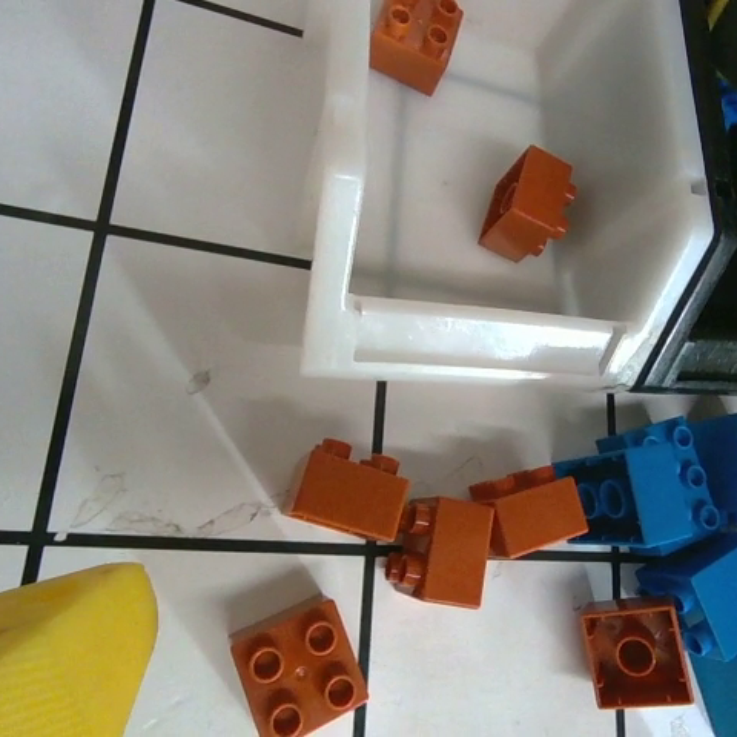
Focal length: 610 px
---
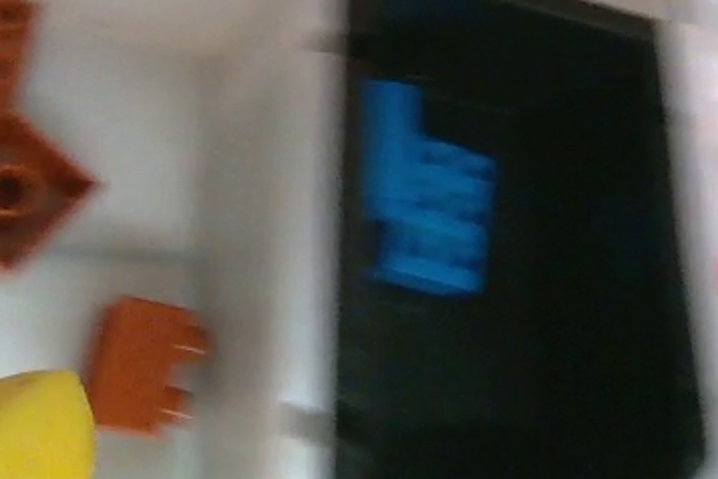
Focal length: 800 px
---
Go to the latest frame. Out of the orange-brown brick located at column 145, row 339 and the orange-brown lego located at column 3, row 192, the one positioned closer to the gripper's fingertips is the orange-brown brick.
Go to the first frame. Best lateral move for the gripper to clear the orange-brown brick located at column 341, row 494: right.
